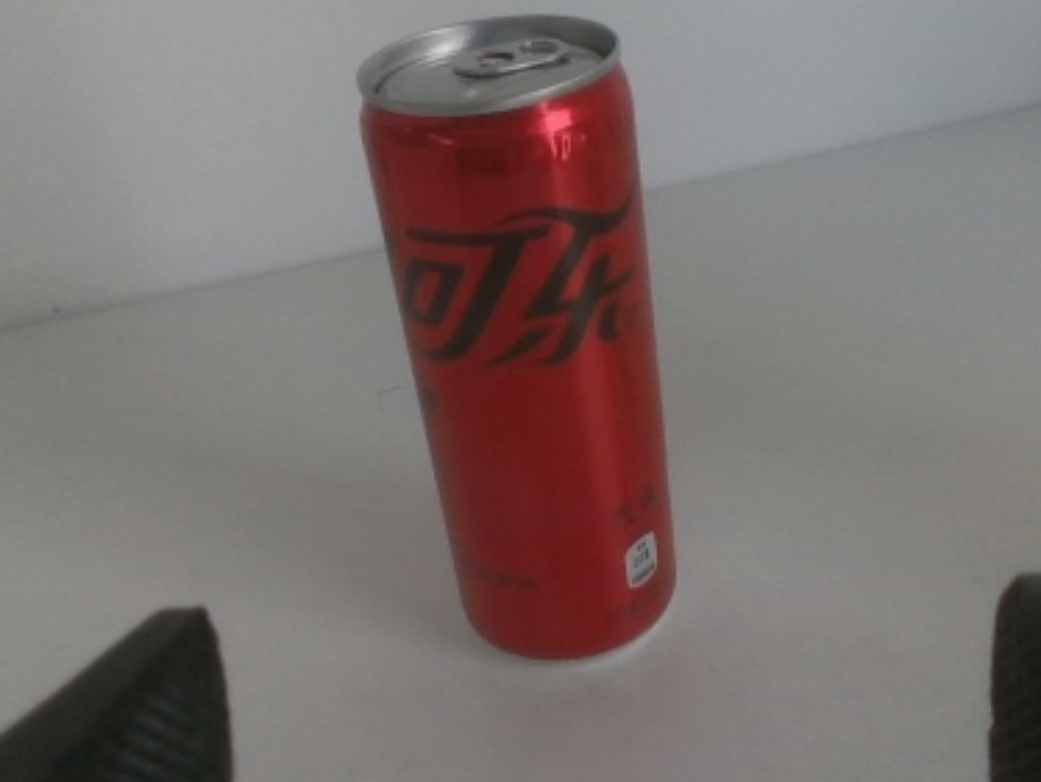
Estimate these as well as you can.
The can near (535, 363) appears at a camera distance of 0.258 m.
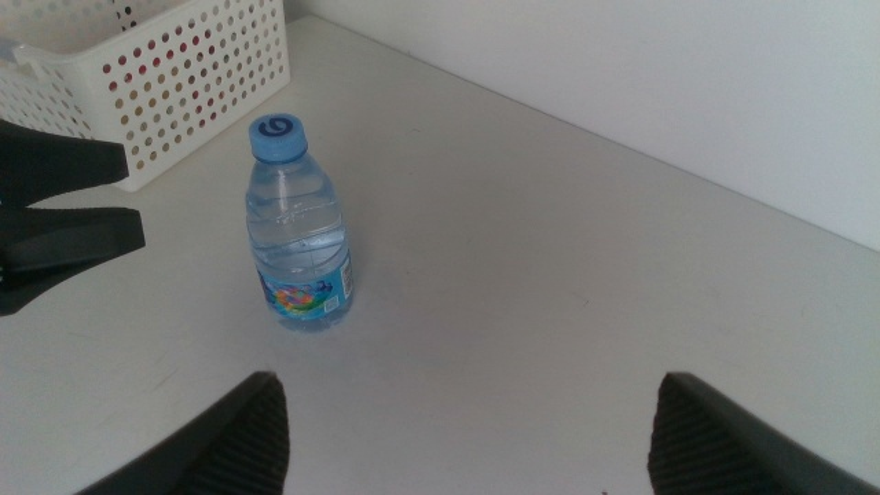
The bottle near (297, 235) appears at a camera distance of 0.389 m.
